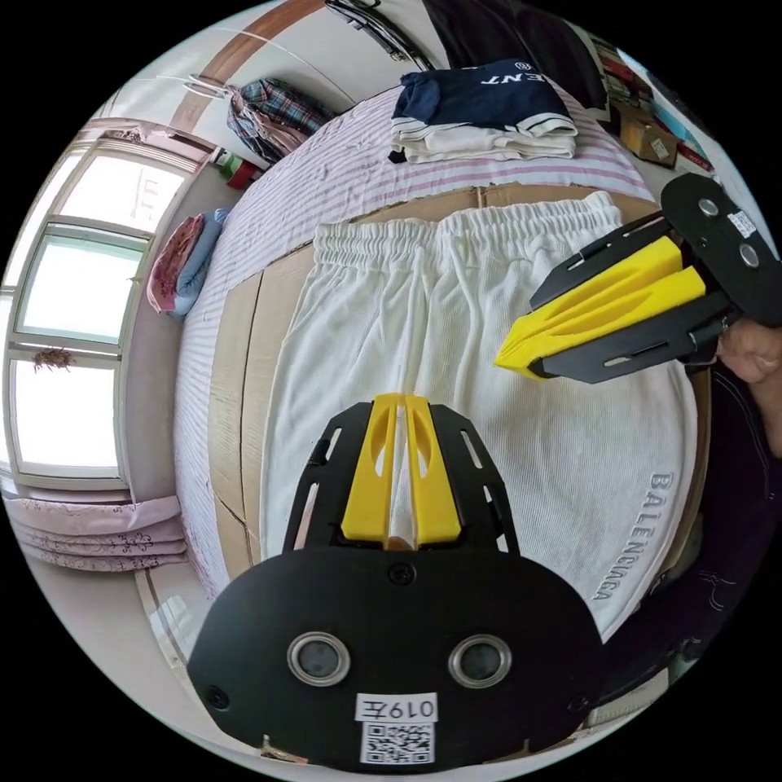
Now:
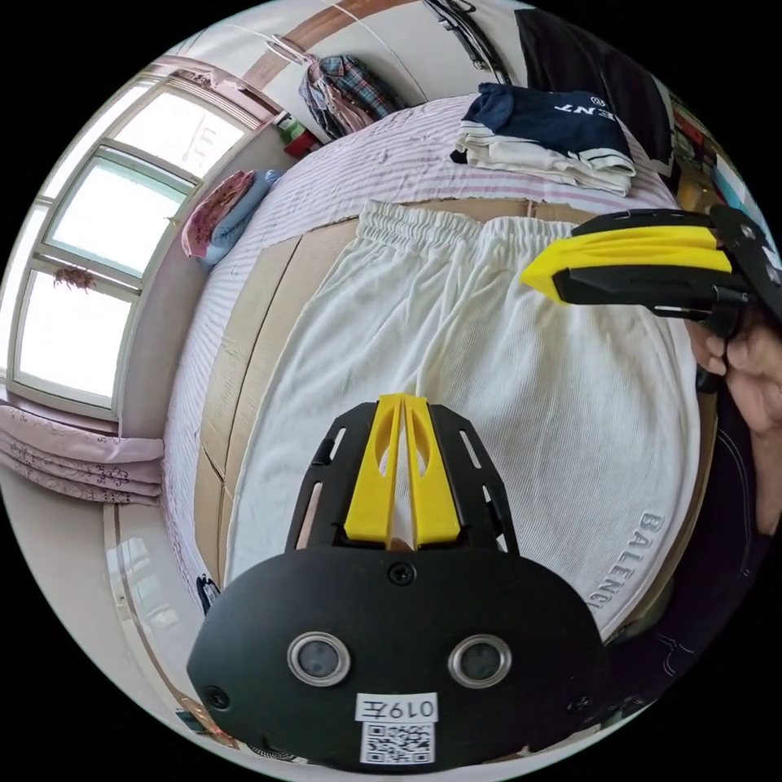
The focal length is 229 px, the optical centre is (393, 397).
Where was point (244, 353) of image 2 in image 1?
[235, 398]
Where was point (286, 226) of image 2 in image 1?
[246, 262]
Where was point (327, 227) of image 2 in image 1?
[286, 257]
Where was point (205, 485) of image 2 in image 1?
[229, 533]
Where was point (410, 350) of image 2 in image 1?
[394, 368]
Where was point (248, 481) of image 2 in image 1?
[270, 522]
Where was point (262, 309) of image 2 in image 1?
[242, 352]
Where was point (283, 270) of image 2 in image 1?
[253, 309]
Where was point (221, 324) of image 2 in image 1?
[206, 373]
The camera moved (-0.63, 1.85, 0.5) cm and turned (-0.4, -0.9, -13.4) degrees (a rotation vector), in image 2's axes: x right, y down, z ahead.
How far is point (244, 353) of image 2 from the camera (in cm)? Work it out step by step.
Same point in image 1: (235, 398)
Lens distortion: too large to triangulate
Estimated depth ≈ 52.4 cm
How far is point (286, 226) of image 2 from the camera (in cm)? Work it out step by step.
Same point in image 1: (246, 262)
Lens distortion: too large to triangulate
Estimated depth ≈ 64.1 cm
